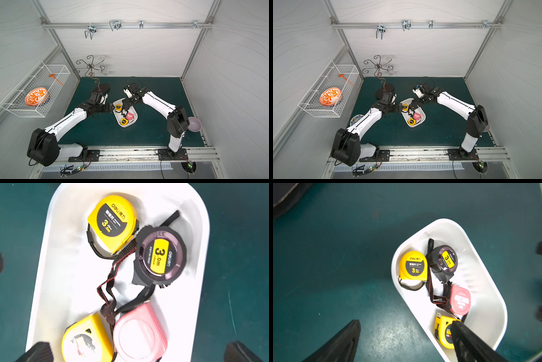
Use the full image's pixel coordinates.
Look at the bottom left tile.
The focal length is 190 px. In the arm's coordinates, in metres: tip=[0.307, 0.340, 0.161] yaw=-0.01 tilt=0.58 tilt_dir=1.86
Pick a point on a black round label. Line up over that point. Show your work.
Black round label: at (112, 222)
Going straight down, the gripper lands at: (155, 302)
Gap right in the image: about -0.049 m
Gap up in the image: about 0.093 m
Image right, in the arm's axes = (cos(yaw), sin(yaw)) = (cos(-0.01), sin(-0.01)) = (1.000, -0.010)
Image up, in the arm's axes = (-sin(yaw), cos(yaw)) = (0.010, 1.000)
Move = gap right * image right + gap up * image up = -0.049 * (1.000, -0.010) + 0.093 * (0.010, 1.000) = (-0.048, 0.093) m
New position = tip + move = (0.307, 0.340) + (-0.048, 0.093) = (0.259, 0.433) m
Distance to move = sqrt((-0.048)^2 + 0.093^2) = 0.105 m
Already lined up (within 0.02 m)? 0.105 >= 0.02, so no
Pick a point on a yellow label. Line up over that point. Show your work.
Yellow label: at (161, 256)
Going straight down, the gripper lands at: (155, 302)
Gap right in the image: about 0.009 m
Gap up in the image: about 0.054 m
Image right, in the arm's axes = (cos(yaw), sin(yaw)) = (cos(-0.01), sin(-0.01)) = (1.000, -0.010)
Image up, in the arm's axes = (-sin(yaw), cos(yaw)) = (0.010, 1.000)
Move = gap right * image right + gap up * image up = 0.009 * (1.000, -0.010) + 0.054 * (0.010, 1.000) = (0.010, 0.054) m
New position = tip + move = (0.307, 0.340) + (0.010, 0.054) = (0.317, 0.394) m
Distance to move = sqrt(0.010^2 + 0.054^2) = 0.055 m
Already lined up (within 0.02 m)? 0.055 >= 0.02, so no
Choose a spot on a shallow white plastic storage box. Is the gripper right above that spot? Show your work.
Shallow white plastic storage box: at (64, 265)
Going straight down, the gripper lands at: (155, 302)
Gap right in the image: about -0.109 m
Gap up in the image: about 0.045 m
Image right, in the arm's axes = (cos(yaw), sin(yaw)) = (cos(-0.01), sin(-0.01)) = (1.000, -0.010)
Image up, in the arm's axes = (-sin(yaw), cos(yaw)) = (0.010, 1.000)
Move = gap right * image right + gap up * image up = -0.109 * (1.000, -0.010) + 0.045 * (0.010, 1.000) = (-0.109, 0.046) m
New position = tip + move = (0.307, 0.340) + (-0.109, 0.046) = (0.198, 0.386) m
Distance to move = sqrt((-0.109)^2 + 0.046^2) = 0.118 m
Lined up (within 0.02 m)? 0.118 >= 0.02, so no
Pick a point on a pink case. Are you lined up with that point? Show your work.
Pink case: at (140, 339)
Going straight down, the gripper lands at: (155, 302)
Gap right in the image: about -0.017 m
Gap up in the image: about -0.037 m
Image right, in the arm's axes = (cos(yaw), sin(yaw)) = (cos(-0.01), sin(-0.01)) = (1.000, -0.010)
Image up, in the arm's axes = (-sin(yaw), cos(yaw)) = (0.010, 1.000)
Move = gap right * image right + gap up * image up = -0.017 * (1.000, -0.010) + (-0.037) * (0.010, 1.000) = (-0.017, -0.037) m
New position = tip + move = (0.307, 0.340) + (-0.017, -0.037) = (0.290, 0.303) m
Distance to move = sqrt((-0.017)^2 + (-0.037)^2) = 0.041 m
Lined up (within 0.02 m)? 0.041 >= 0.02, so no
